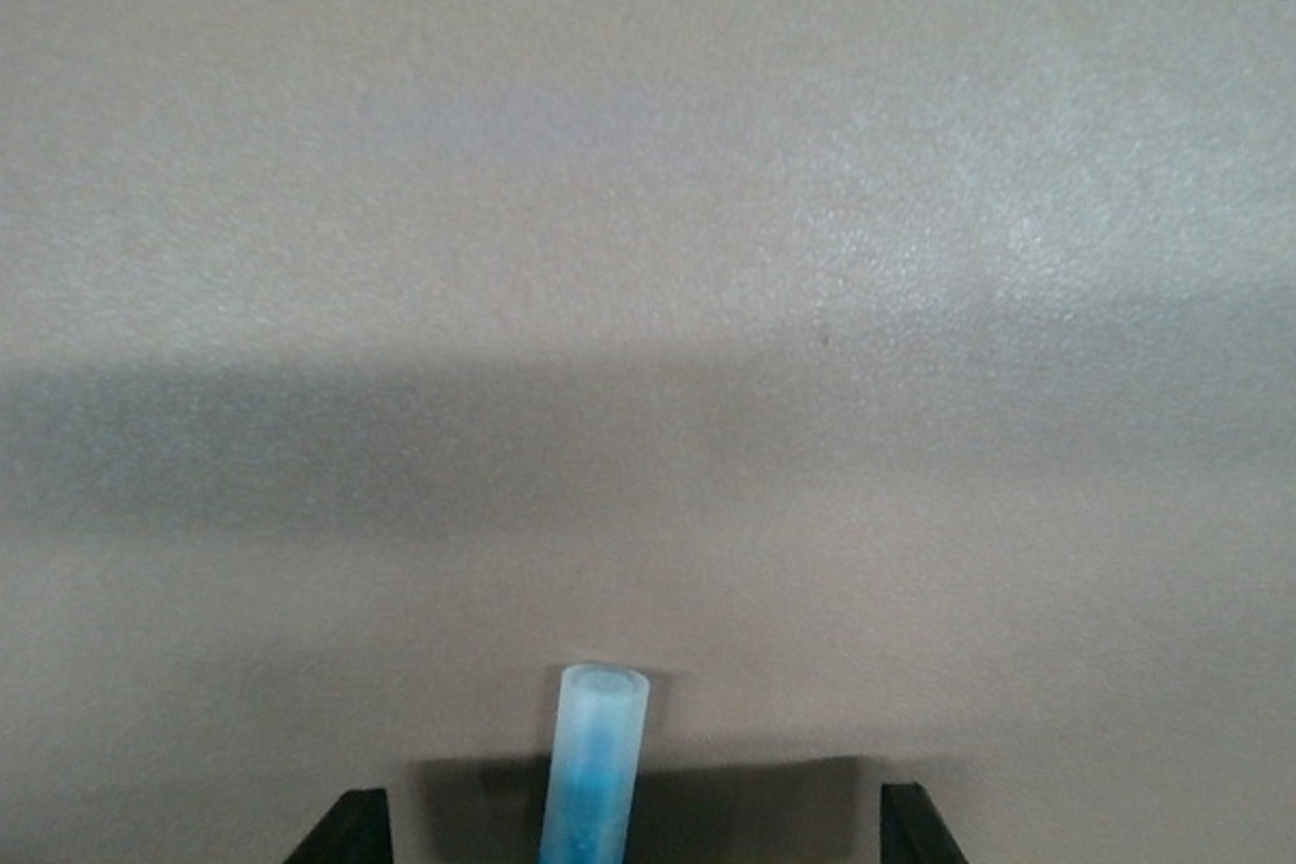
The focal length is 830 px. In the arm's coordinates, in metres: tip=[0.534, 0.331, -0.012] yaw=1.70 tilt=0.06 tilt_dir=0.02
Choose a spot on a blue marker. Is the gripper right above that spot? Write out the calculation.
Blue marker: at (604, 699)
Going straight down, the gripper lands at: (637, 800)
Offset right in the picture ~ -0.003 m
Offset up in the picture ~ 0.029 m
Picture right, in the arm's axes = (cos(yaw), sin(yaw)) = (cos(1.70), sin(1.70)) = (-0.129, 0.992)
Picture up, in the arm's axes = (-sin(yaw), cos(yaw)) = (-0.992, -0.129)
Move = offset right * picture right + offset up * picture up = -0.003 * (-0.129, 0.992) + 0.029 * (-0.992, -0.129) = (-0.028, -0.007) m
Goal = tip + move = (0.534, 0.331) + (-0.028, -0.007) = (0.506, 0.324) m
Distance to move = sqrt((-0.028)**2 + (-0.007)**2) = 0.029 m
Lined up (within 0.02 m)? 0.029 >= 0.02, so no
